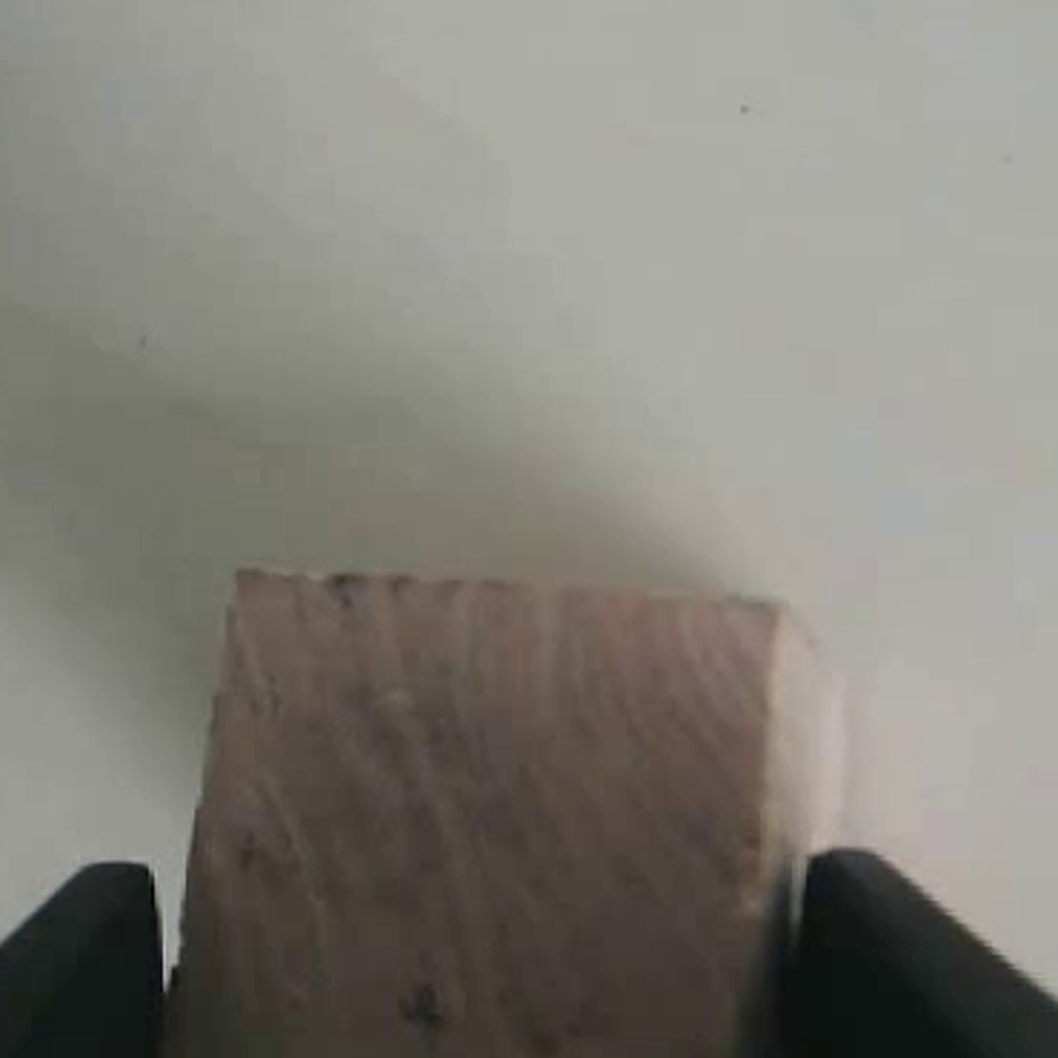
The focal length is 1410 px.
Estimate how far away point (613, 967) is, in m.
0.108
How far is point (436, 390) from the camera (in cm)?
18.8
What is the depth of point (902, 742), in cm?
16.1
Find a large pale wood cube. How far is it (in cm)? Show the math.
Position in the image: (507, 827)
Opposite edges: (196, 843), (786, 936)
Apparent size = √((786 - 196)² + (936 - 843)²) = 597 px
True size ≈ 4.9 cm
Distance = focal length × true size / apparent size = 1410 × 4.9 / 597 = 11.6 cm
